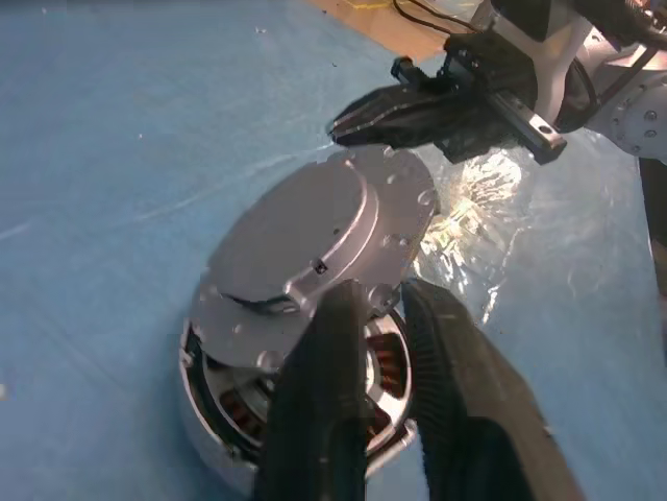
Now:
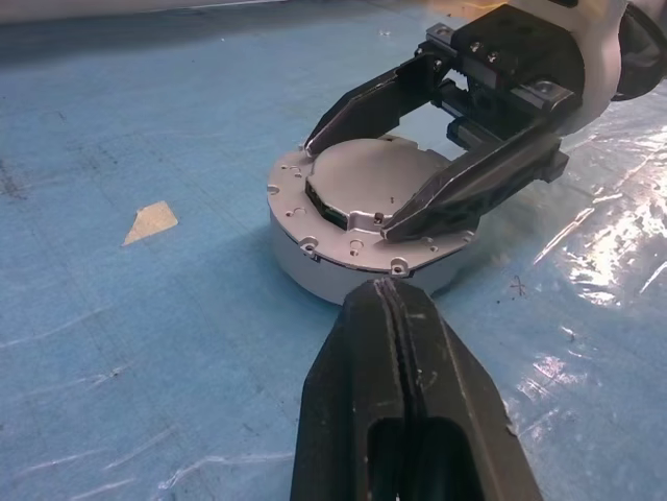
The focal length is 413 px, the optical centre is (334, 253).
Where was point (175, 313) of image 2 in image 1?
out of view
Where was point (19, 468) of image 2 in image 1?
out of view
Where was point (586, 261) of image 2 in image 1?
hidden
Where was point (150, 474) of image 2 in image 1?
out of view
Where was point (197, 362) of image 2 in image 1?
out of view
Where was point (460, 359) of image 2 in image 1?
on the gripper
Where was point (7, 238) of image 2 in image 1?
out of view
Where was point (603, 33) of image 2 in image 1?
moved
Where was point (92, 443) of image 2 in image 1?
out of view
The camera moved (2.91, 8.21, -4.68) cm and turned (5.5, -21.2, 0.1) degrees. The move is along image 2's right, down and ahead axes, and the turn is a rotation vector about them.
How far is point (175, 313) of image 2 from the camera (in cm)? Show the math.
Match in image 1: out of view, so can't triangulate
Depth ≈ 17.4 cm
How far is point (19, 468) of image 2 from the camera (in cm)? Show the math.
Match in image 1: out of view, so can't triangulate
Depth ≈ 12.5 cm
